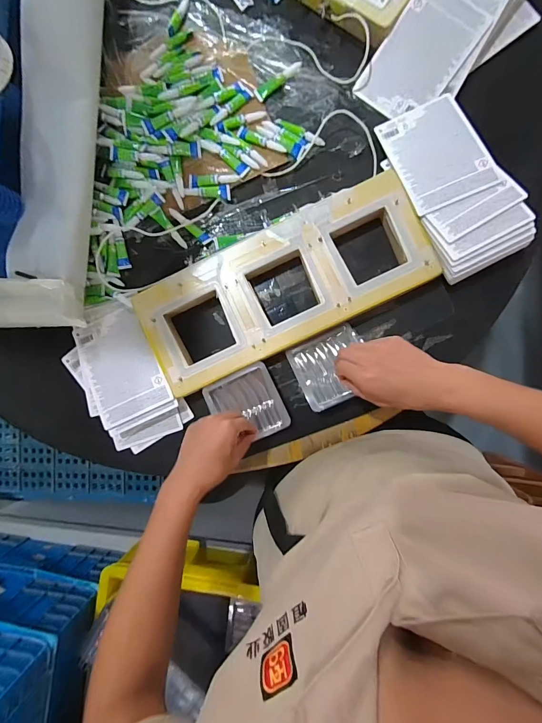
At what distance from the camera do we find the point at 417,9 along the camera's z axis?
0.494 meters

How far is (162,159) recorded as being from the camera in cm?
53.6

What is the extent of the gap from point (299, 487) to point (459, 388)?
23.2cm

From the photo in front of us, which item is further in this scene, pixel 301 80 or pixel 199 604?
pixel 199 604

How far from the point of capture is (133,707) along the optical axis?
0.314 m

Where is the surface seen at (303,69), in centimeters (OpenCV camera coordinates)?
(5.0, -45.4, 53.8)

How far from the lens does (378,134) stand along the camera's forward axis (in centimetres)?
52.9

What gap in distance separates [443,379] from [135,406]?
1.380 ft

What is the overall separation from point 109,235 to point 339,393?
431 mm

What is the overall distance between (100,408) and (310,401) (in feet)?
1.033

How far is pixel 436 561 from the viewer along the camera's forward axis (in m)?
0.228

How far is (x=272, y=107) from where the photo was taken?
1.779ft

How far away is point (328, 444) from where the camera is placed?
53.8 centimetres

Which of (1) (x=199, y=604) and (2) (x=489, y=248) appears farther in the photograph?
(1) (x=199, y=604)

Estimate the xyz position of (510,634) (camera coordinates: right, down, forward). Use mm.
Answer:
(111, 126, 160)

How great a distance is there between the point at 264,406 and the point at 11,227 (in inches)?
16.69

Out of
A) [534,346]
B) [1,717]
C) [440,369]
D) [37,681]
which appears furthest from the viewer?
[534,346]

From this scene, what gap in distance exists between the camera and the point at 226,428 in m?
0.421

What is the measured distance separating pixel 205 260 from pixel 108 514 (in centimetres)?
71.6

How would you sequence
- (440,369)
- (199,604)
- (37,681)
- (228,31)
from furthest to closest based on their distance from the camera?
(199,604) → (228,31) → (37,681) → (440,369)

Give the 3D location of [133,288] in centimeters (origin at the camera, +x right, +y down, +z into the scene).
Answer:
(-22.2, -11.7, 55.6)

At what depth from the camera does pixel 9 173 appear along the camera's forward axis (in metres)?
0.460

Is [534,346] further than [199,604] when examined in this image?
Yes
